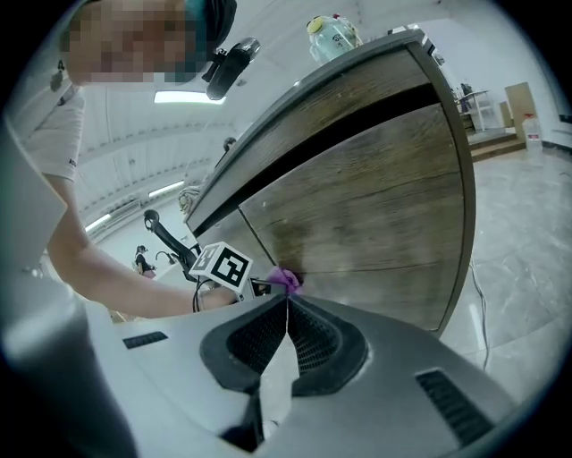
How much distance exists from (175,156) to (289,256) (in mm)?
4201

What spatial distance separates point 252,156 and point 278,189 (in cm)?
6.8

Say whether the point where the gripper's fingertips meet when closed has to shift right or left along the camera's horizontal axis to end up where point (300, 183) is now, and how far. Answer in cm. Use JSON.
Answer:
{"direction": "right", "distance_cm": 2.5}

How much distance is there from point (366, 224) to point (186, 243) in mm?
5423

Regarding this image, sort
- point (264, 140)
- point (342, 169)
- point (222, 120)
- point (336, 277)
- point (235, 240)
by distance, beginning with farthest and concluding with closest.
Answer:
1. point (222, 120)
2. point (235, 240)
3. point (336, 277)
4. point (264, 140)
5. point (342, 169)

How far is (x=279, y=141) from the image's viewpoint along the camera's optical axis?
0.557 feet

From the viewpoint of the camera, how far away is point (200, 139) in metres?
2.738

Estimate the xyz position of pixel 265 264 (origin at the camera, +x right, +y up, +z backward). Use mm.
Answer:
(-58, -97, -341)

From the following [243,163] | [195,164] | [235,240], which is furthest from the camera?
[195,164]

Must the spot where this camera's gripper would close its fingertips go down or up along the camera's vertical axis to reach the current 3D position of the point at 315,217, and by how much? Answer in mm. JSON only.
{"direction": "up", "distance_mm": 67}

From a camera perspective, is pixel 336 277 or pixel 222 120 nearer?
pixel 336 277

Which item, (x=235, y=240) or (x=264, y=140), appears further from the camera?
(x=235, y=240)

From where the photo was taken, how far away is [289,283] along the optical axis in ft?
0.977

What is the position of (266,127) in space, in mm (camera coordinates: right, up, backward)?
(-31, 142, -166)

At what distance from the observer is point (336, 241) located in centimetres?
20.9

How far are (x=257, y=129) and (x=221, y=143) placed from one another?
4.505 meters

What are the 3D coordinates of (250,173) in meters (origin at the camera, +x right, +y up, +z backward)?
(-0.065, 0.092, -0.220)

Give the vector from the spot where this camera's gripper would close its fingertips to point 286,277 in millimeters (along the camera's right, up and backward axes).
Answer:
(3, -63, -191)

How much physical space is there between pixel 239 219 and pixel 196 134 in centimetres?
339.4

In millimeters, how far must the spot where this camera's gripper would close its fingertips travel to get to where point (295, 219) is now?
140

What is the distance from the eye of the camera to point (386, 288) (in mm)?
200

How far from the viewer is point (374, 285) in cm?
21.1

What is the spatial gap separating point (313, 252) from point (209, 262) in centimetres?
17.6

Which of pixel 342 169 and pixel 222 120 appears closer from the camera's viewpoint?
pixel 342 169

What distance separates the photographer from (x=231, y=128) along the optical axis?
289.1cm

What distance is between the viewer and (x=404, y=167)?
0.117 m

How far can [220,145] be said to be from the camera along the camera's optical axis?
3504mm
